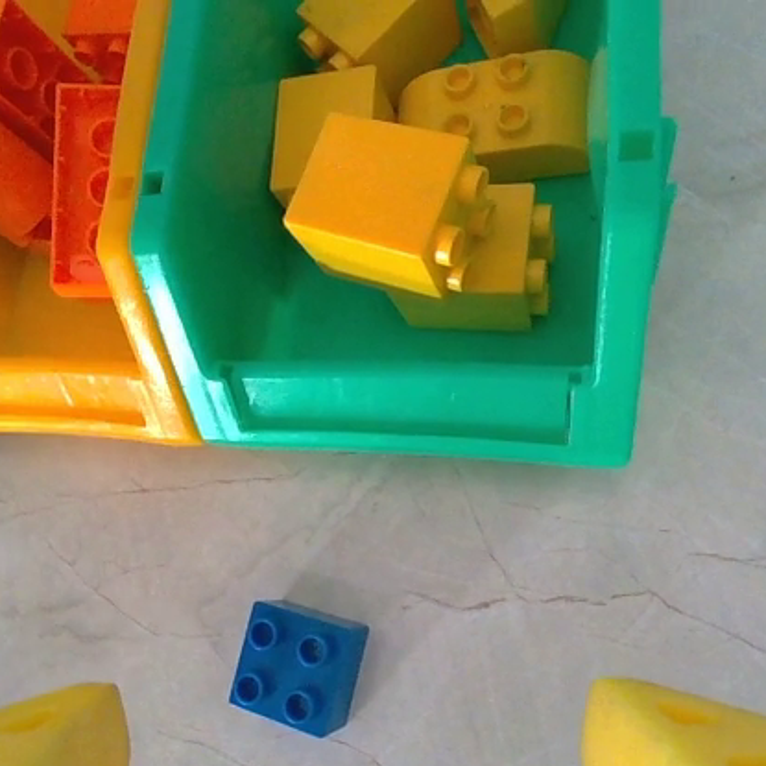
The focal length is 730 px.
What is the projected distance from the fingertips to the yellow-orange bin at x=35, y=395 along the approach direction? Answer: Roughly 14.8 cm
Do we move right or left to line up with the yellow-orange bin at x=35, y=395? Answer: Left
